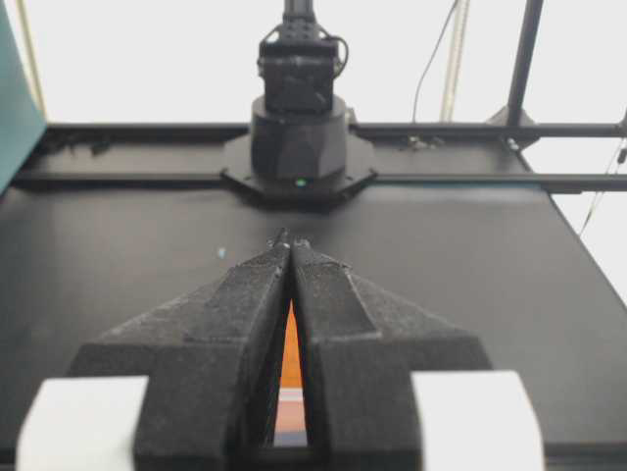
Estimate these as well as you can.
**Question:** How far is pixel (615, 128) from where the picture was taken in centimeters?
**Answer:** 90.4 cm.

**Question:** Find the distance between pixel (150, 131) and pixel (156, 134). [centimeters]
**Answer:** 0.9 cm.

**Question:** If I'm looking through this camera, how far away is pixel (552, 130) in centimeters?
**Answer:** 89.8 cm.

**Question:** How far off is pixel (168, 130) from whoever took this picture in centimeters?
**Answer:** 86.9 cm.

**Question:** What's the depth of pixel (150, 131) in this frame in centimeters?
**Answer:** 86.9 cm.

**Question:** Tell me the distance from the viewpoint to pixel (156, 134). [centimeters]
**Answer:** 87.1 cm.

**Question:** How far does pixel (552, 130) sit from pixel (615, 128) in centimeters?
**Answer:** 9.6 cm.

